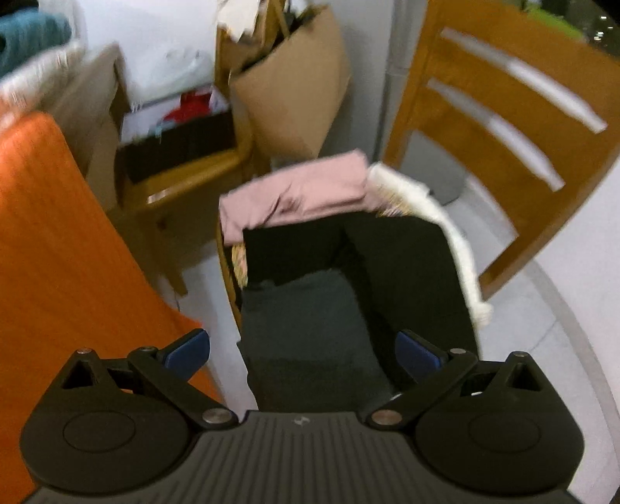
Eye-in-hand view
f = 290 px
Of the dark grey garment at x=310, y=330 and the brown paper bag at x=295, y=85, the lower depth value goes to the dark grey garment.
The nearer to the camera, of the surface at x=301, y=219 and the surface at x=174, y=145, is the surface at x=301, y=219.
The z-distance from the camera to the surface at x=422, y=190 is 562 mm.
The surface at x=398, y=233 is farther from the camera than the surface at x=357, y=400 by 89 mm.
